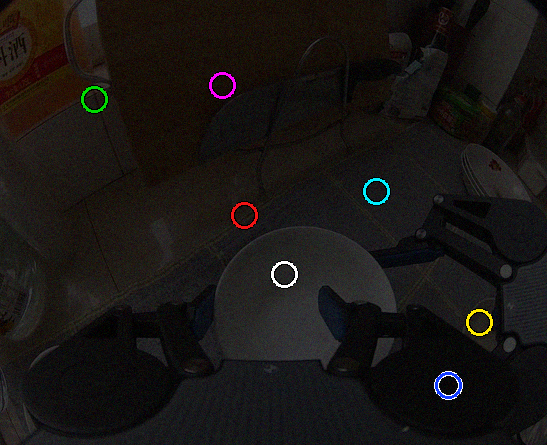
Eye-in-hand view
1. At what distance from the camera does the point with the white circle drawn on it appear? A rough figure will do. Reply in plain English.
It's about 0.17 m away.
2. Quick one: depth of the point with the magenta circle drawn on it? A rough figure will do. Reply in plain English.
It's roughly 0.17 m from the lens.
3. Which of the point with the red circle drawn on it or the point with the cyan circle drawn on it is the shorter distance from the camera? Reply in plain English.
The point with the red circle drawn on it, I think.
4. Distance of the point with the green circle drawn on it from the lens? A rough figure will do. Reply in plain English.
Maybe 0.17 m.
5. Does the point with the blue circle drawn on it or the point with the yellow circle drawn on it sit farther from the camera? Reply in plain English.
The point with the yellow circle drawn on it sits farther back.
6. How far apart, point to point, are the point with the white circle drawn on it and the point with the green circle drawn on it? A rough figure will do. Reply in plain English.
About 0.22 m apart.
